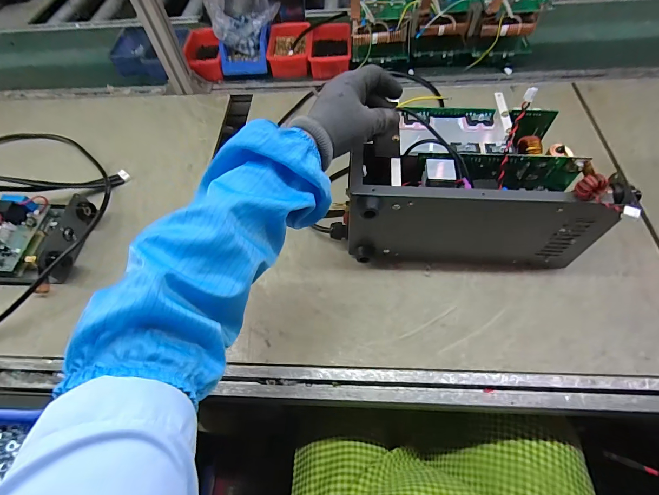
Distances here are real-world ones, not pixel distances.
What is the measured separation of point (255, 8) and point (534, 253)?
799 millimetres

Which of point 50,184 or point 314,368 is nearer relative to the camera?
point 314,368

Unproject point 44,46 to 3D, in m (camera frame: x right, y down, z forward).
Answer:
(-0.816, -0.575, 0.953)

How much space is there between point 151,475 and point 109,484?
0.018m

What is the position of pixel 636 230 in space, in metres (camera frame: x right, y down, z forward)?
(0.485, -0.027, 0.527)

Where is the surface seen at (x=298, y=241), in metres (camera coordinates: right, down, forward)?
(-0.051, -0.009, 0.556)

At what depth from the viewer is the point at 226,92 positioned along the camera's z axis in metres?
0.782

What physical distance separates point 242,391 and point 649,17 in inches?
51.10

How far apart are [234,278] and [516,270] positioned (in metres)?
0.437

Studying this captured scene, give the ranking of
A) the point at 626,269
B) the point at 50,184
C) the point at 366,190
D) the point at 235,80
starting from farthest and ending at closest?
1. the point at 235,80
2. the point at 50,184
3. the point at 626,269
4. the point at 366,190

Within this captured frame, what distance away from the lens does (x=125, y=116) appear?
73.7 cm

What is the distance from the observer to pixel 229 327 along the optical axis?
0.945ft

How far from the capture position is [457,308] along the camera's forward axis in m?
0.479

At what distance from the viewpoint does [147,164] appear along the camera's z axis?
0.672 m

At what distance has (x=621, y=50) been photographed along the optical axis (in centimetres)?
75.4

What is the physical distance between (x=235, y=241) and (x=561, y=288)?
1.589ft

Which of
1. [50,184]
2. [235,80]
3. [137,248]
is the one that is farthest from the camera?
[235,80]

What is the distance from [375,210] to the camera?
40.2 cm

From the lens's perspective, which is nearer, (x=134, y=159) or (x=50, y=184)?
(x=50, y=184)

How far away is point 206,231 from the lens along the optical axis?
9.76 inches

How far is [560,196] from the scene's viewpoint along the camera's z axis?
0.394 metres

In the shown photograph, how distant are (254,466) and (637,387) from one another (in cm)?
74.0

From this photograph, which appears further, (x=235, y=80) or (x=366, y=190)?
(x=235, y=80)
